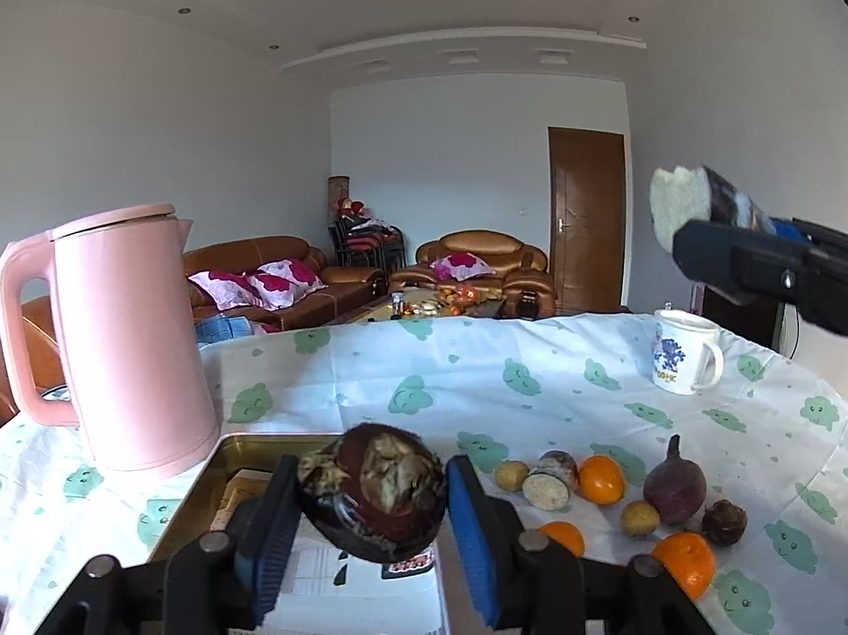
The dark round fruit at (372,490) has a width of 3.9 centimeters.
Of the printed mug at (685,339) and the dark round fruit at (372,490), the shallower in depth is the dark round fruit.
